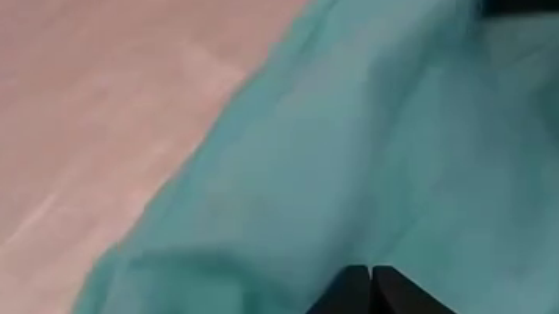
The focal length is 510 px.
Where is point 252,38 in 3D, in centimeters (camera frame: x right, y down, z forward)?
(-1.0, -4.7, 20.7)

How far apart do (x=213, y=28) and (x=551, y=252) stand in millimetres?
150

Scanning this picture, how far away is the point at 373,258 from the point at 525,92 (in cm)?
8.6

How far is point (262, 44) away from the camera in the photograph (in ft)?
0.676

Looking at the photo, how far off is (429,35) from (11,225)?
0.156 metres

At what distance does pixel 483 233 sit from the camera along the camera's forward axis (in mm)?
164

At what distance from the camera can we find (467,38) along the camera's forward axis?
189 mm

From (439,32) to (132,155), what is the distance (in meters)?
0.119

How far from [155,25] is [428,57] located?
0.342ft

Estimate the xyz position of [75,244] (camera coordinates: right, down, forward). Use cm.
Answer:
(-6.4, 2.8, 16.3)

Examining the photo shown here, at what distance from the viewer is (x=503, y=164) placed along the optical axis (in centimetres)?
17.3

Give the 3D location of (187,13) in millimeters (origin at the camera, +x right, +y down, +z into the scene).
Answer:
(-36, -56, 209)

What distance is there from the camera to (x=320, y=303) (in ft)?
0.274

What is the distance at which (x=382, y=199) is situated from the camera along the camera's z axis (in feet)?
0.549

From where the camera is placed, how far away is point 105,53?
19.6 centimetres

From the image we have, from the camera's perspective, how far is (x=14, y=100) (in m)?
0.183

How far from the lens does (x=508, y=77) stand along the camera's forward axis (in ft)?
0.608

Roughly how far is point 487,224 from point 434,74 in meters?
0.058
